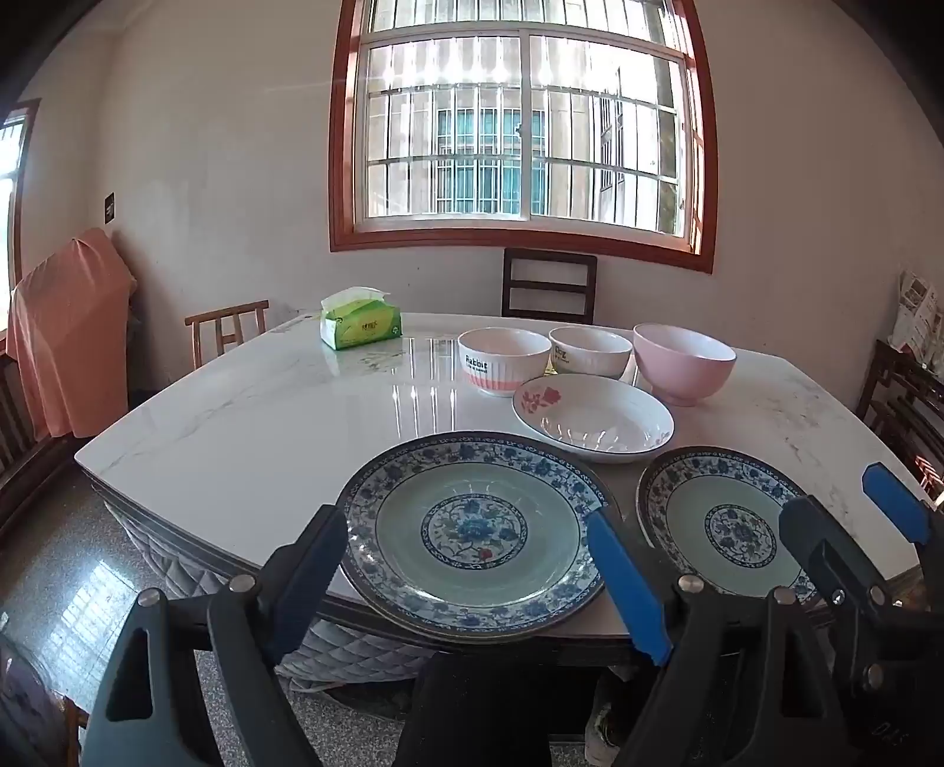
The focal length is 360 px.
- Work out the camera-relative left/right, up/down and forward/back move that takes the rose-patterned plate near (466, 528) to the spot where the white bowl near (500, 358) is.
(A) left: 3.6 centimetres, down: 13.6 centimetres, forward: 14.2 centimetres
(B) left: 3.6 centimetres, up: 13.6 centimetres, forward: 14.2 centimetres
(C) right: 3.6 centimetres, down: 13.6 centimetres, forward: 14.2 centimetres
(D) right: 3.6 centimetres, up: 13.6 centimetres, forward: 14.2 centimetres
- (D)
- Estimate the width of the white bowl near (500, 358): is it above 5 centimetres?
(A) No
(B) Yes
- (B)
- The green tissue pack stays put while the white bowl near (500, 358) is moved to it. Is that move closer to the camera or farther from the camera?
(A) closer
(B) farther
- (B)
